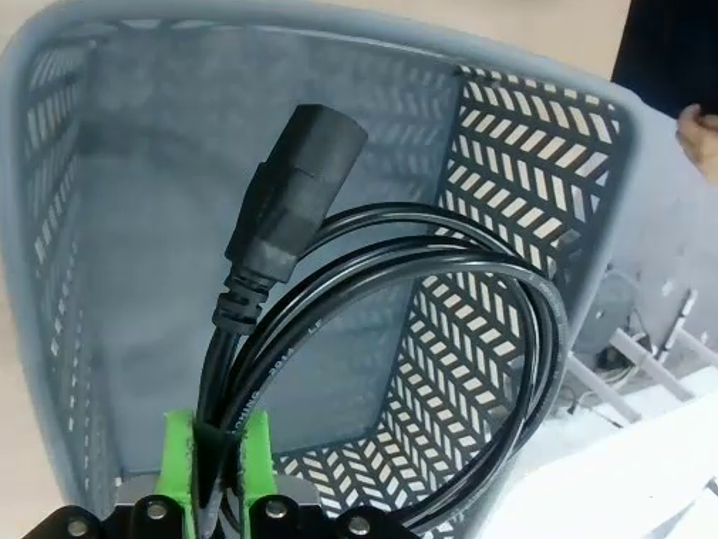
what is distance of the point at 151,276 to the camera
Roughly 0.274 meters from the viewpoint.
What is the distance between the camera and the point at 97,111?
Estimated at 0.233 meters.
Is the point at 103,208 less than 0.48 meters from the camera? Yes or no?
Yes.
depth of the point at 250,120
Close to 0.244 meters.
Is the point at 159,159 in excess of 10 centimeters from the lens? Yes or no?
Yes.
